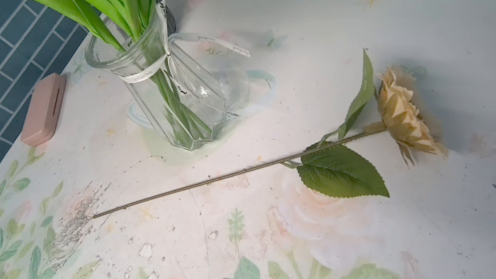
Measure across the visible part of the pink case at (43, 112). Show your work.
Physical size ≈ 16.0 cm
Edges: (34, 146), (54, 73)
Apparent size = sqrt((54 - 34)^2 + (146 - 73)^2) = 76 px
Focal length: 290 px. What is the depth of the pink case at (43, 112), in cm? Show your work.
Depth = focal length * physical size / apparent size = 290 * 16.0 / 76 = 61.1 cm
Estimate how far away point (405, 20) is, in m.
0.372
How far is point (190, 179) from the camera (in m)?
0.403
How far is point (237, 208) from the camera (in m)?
0.355
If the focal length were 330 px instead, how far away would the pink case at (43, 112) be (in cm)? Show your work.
Depth = focal length * physical size / apparent size = 330 * 16.0 / 76 = 69.5 cm
